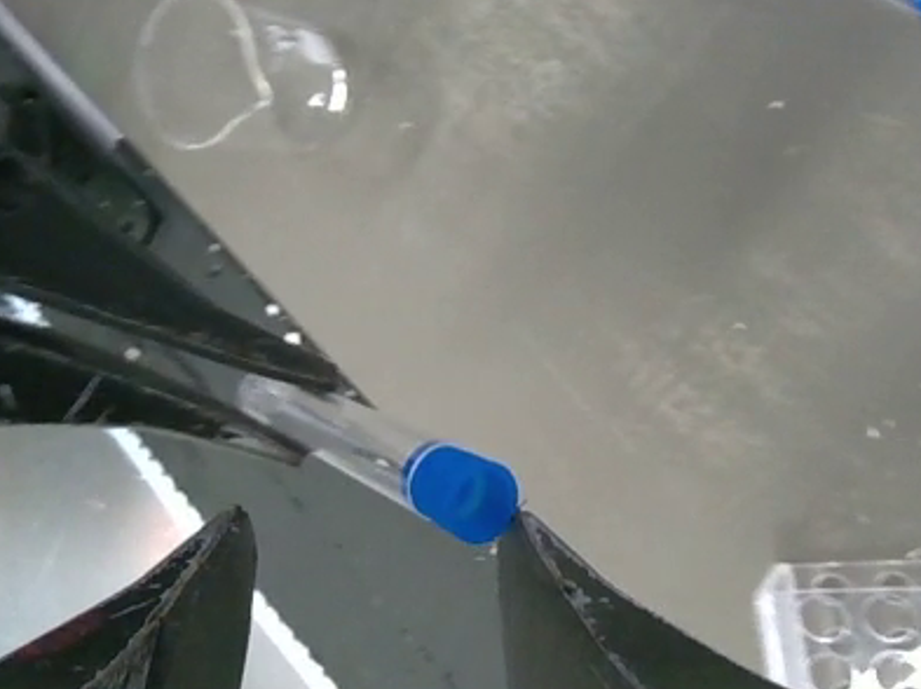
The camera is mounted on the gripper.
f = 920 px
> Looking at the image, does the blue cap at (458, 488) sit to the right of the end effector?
Yes.
